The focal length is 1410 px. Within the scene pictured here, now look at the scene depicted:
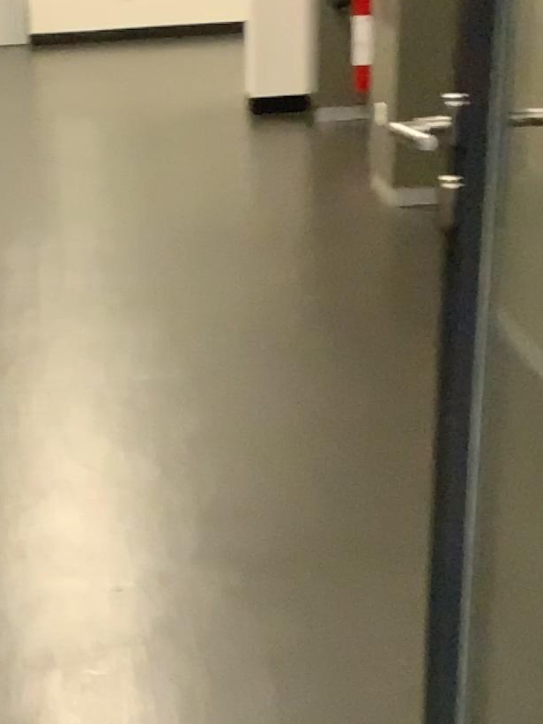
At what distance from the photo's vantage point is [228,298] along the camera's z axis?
15.8 ft

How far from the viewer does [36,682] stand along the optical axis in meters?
2.54

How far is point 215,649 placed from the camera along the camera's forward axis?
265 cm

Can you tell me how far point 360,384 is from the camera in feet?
13.2

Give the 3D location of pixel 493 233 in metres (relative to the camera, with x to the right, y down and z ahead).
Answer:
(0.28, -0.16, 1.82)

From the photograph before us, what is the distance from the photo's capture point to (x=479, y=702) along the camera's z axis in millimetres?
2115

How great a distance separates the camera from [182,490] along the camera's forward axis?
3.34 meters

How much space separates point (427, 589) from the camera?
6.60ft

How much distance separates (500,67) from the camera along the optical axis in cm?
173

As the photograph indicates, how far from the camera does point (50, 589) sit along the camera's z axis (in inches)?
113
